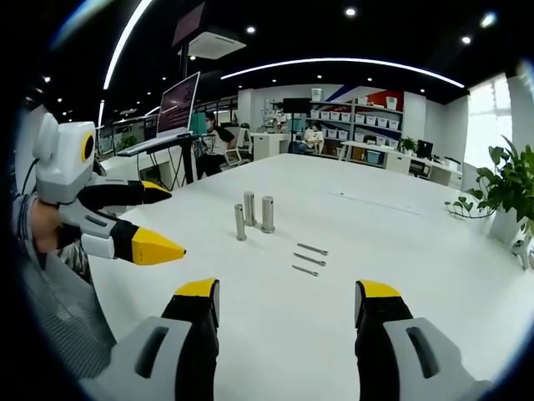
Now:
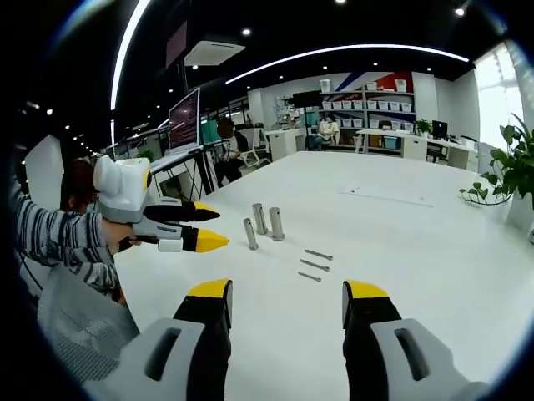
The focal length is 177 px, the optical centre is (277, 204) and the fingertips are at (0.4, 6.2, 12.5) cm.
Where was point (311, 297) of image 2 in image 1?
[306, 292]
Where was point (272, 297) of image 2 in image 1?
[265, 291]
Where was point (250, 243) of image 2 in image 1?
[239, 233]
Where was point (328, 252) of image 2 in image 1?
[322, 247]
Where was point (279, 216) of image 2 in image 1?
[272, 206]
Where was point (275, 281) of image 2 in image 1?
[267, 273]
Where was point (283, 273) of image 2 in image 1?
[275, 266]
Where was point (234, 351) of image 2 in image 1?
[221, 349]
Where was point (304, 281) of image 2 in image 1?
[298, 275]
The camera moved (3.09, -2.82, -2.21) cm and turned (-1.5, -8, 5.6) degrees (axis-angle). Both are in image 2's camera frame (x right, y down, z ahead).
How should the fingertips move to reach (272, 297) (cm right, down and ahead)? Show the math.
Same point in image 1: (265, 291)
Lens distortion: small
Without the rotation = (265, 291) rotated by (1.5, 8, -5.6) degrees = (298, 285)
Disparity in x = 298 - 272 = 26 px
Pixels from centre = 298 - 277 = 21 px
Depth = (focal length * move right - pixels from centre * move ahead) / disparity = (177 * 3.09 - 21 * (-2.21)) / 26 = (546.93 - (-46.41)) / 26 = 593.34 / 26 = 22.8 cm
Right of the camera: about -0.7 cm
Down from the camera: about 13.3 cm
Offset = (right, down, depth) - fingertips = (-0.7, 13.3, 22.8) - (0.4, 6.2, 12.5) = (-1.1, 7.1, 10.3) cm
Is that point where the fingertips would close? no
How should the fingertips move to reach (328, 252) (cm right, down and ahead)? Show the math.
Same point in image 1: (322, 247)
Lens distortion: small
Without the rotation = (322, 247) rotated by (1.5, 8, -5.6) degrees = (353, 238)
Disparity in x = 353 - 328 = 25 px
Pixels from centre = 353 - 277 = 76 px
Depth = (focal length * move right - pixels from centre * move ahead) / disparity = (177 * 3.09 - 76 * (-2.21)) / 25 = (546.93 - (-167.96)) / 25 = 714.89 / 25 = 28.6 cm
Right of the camera: about 8.7 cm
Down from the camera: about 8.2 cm
Offset = (right, down, depth) - fingertips = (8.7, 8.2, 28.6) - (0.4, 6.2, 12.5) = (8.3, 2.0, 16.1) cm
Is that point where the fingertips would close? no
